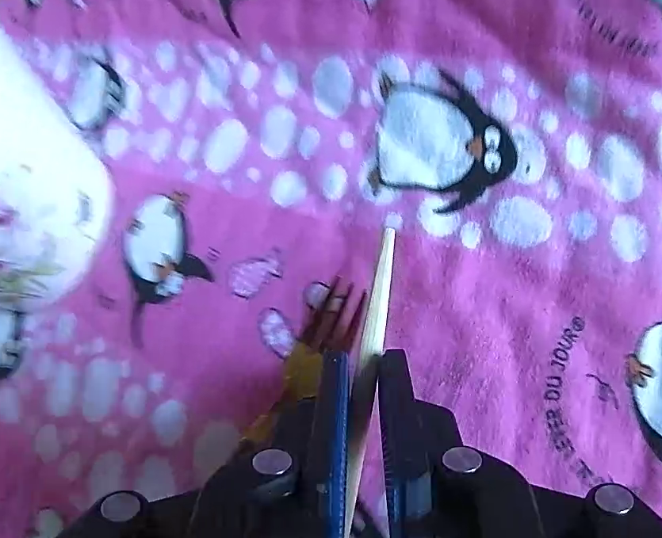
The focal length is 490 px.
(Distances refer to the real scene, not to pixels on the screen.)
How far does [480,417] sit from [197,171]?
14.3 centimetres

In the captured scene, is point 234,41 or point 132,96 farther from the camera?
point 132,96

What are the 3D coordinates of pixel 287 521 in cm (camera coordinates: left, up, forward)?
(0.7, -4.2, 7.3)

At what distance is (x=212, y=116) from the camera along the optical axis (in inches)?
8.01

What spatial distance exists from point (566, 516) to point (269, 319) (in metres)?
0.112

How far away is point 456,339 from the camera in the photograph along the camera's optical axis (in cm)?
13.8

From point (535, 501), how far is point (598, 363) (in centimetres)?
6.9

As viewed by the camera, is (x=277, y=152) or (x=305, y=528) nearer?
(x=305, y=528)

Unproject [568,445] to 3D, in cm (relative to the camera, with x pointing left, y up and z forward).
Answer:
(-6.4, -4.9, 11.6)

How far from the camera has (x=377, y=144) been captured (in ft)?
0.560

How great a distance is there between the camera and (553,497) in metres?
0.074

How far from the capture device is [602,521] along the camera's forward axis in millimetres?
61

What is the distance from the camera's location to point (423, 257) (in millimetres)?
150

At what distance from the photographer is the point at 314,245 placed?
0.165 m

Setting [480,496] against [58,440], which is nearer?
[480,496]

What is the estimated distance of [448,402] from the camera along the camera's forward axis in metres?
0.132

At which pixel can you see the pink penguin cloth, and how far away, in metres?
(625, 234), 0.129 metres

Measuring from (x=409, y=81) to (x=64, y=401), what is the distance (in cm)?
18.6

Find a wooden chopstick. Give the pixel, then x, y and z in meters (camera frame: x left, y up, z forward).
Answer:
[379,281], at (-0.014, -0.004, 0.137)
